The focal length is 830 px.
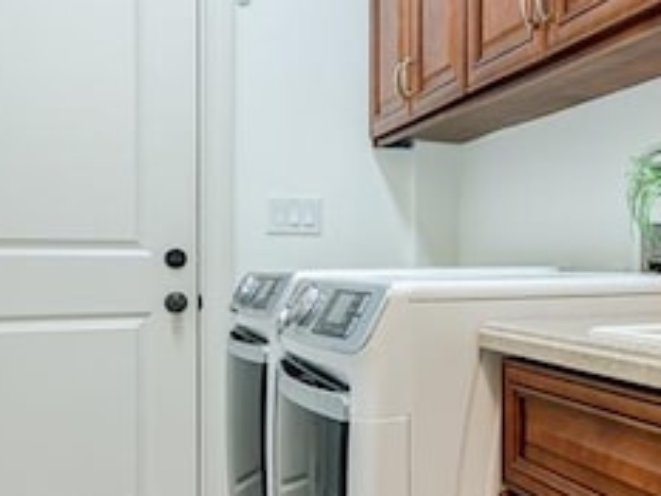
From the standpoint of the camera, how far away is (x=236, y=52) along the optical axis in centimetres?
266

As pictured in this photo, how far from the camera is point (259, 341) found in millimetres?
1799

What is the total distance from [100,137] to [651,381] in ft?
6.90

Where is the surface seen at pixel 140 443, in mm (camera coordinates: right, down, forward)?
(-512, 568, 2598)

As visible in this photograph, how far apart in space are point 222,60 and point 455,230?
0.88 metres

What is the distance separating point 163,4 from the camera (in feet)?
8.67

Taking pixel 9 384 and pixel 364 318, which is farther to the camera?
pixel 9 384

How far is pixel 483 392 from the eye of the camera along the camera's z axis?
3.75ft

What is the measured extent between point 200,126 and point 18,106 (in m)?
0.46

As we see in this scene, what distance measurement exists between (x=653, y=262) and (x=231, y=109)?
1.49 m

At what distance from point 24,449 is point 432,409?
1733 mm

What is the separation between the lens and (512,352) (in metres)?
1.06

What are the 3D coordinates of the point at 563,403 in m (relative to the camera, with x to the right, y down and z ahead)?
(0.28, 0.19, 0.96)

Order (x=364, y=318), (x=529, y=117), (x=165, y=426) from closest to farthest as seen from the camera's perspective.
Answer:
(x=364, y=318) → (x=529, y=117) → (x=165, y=426)

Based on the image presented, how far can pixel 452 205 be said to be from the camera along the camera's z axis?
2789 mm

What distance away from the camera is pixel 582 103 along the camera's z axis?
6.47ft

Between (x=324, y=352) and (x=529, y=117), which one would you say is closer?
(x=324, y=352)

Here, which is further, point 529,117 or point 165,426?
point 165,426

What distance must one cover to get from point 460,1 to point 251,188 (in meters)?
0.99

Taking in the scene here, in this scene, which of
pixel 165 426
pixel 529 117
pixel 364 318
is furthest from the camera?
pixel 165 426

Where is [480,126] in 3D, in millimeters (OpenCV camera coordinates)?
(440, -352, 2384)

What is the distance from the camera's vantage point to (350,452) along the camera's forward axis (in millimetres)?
1144

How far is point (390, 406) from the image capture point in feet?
3.61
